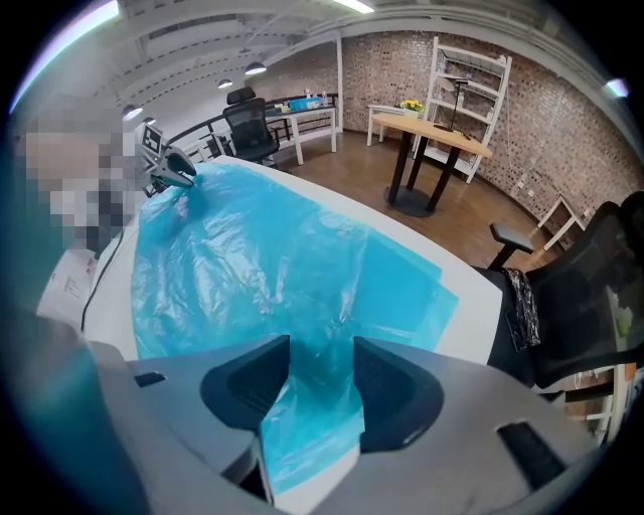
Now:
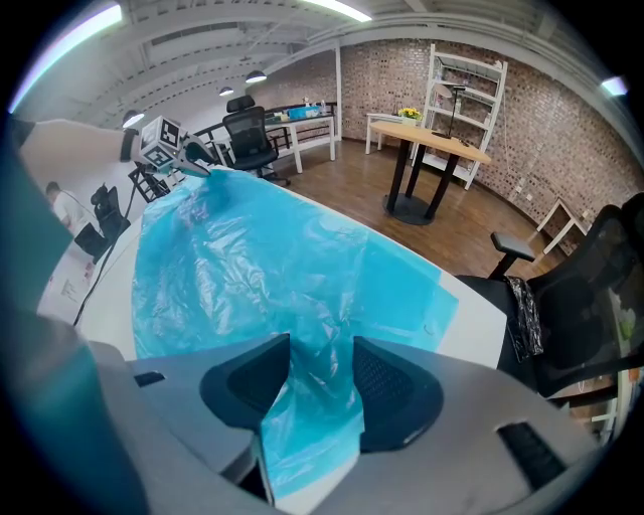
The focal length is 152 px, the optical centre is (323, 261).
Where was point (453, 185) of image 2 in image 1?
[454, 178]
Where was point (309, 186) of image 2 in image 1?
[310, 178]
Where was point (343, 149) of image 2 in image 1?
[344, 141]
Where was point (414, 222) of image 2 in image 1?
[415, 214]
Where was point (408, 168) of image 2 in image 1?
[409, 160]
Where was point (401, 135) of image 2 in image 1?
[404, 127]
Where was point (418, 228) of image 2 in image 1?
[418, 220]
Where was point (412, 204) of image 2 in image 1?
[413, 197]
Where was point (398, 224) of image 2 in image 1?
[399, 216]
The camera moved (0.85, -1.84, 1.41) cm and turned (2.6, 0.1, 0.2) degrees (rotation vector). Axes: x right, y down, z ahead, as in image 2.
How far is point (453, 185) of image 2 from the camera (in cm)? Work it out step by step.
Same point in image 1: (454, 178)
Lens distortion: too large to triangulate
Depth: about 178.2 cm
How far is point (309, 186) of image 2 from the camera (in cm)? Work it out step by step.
Same point in image 1: (310, 178)
Lens distortion: small
Corrected for the turn = (310, 178) rotated by (-2.6, -0.1, -0.2) degrees = (310, 187)
Parallax in x = 310 - 309 = 1 px, too small to triangulate
Depth: about 180.1 cm
